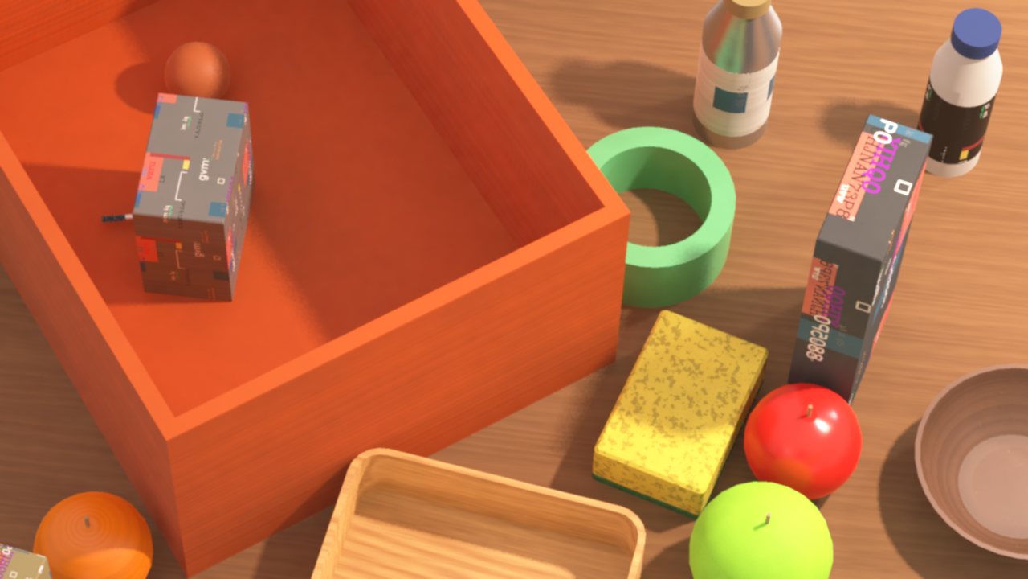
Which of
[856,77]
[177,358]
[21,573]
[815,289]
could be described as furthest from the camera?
[856,77]

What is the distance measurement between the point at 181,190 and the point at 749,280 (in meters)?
0.37

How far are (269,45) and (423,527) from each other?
374mm

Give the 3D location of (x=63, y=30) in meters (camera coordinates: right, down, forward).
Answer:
(-0.297, -0.170, 1.975)

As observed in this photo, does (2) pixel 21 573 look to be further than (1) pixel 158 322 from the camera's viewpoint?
No

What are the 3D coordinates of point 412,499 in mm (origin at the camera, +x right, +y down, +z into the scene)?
(-62, 127, 1812)

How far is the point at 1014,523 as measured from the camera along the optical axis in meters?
1.81

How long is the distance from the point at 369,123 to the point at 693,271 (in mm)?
246

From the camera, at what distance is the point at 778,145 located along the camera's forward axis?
196.0 cm

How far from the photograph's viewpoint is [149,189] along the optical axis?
71.55 inches

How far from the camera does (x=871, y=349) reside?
1.86 meters

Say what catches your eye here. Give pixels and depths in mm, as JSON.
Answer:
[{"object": "ball", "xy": [197, 71], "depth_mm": 1928}, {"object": "box", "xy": [858, 257], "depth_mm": 1693}]

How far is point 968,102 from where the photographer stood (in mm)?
1878

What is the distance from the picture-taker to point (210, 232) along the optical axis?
1.82 metres

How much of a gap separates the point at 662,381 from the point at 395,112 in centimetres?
28.0

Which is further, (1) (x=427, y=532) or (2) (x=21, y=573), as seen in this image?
(1) (x=427, y=532)

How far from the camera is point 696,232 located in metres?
1.86

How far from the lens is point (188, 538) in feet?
5.72
